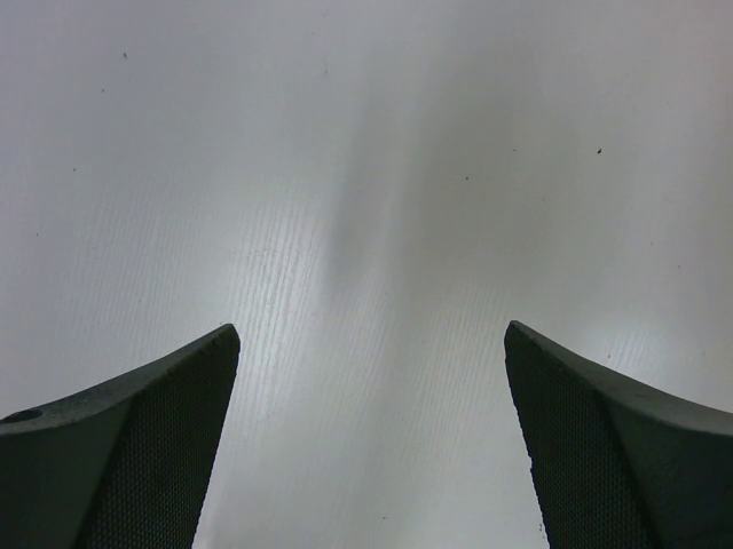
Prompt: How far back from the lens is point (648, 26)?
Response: 31.8 cm

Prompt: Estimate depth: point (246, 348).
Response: 33.4 cm

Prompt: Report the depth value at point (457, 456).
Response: 35.3 cm

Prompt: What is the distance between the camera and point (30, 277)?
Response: 32.1 cm

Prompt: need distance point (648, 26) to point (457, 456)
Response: 34.9 cm

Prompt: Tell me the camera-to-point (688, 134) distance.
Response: 32.8 cm

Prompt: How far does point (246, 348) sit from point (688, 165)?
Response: 35.7 cm

